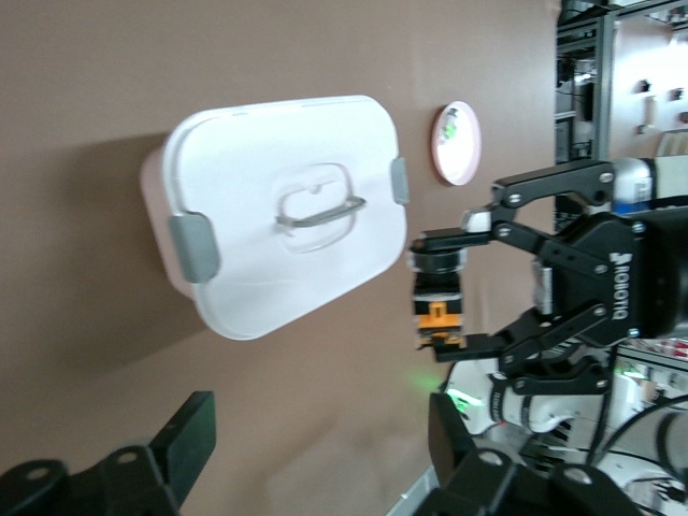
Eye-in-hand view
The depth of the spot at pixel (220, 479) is 24.2 inches.
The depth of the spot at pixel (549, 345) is 10.1 inches.
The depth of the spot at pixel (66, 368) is 18.0 inches.
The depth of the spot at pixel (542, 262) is 9.9 inches.
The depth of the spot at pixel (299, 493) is 28.9 inches.
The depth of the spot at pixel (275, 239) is 17.8 inches.
